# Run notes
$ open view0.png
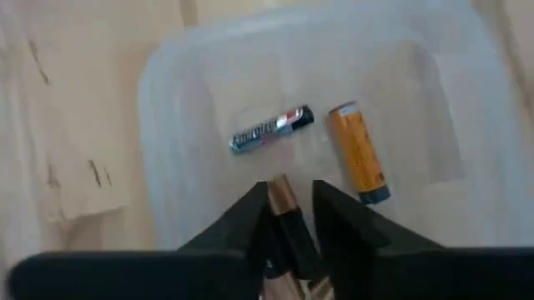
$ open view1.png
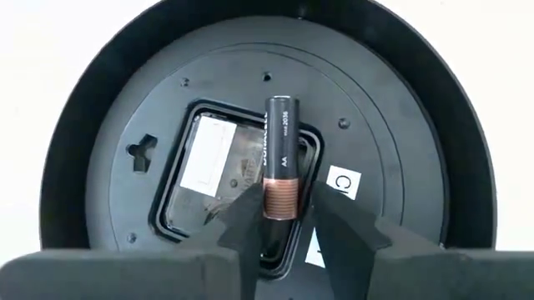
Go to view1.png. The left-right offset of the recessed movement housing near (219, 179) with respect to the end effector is 3 centimeters left.
